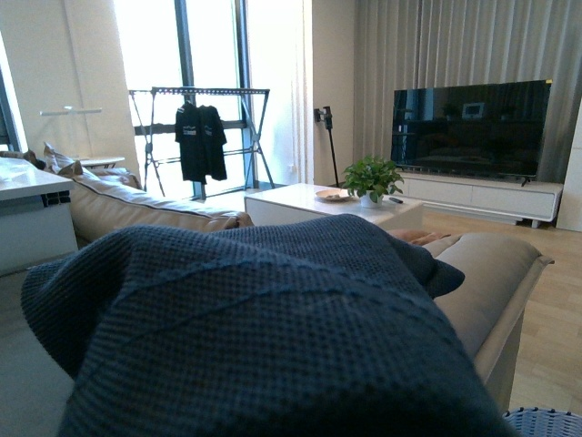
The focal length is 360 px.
How far does the surface at (x=133, y=358) lie from the point of view of this shot (inches)? Roughly is fine.
Answer:
3 in.
Estimate depth: the surface at (x=215, y=298). I need it in inches. Roughly is fine.
Answer:
3 in.
how far away is the surface at (x=120, y=338) from the camera in this shot
I need it in inches. Roughly is fine.
Answer:
3 in.
I need the actual distance from the surface at (x=238, y=370) to the surface at (x=120, y=338), not the on-screen one. I need it in inches. Roughly is fine.
Answer:
1 in.
Estimate the true distance between the surface at (x=455, y=384) and the surface at (x=311, y=322). I need it in inches. Roughly is fine.
Answer:
1 in.
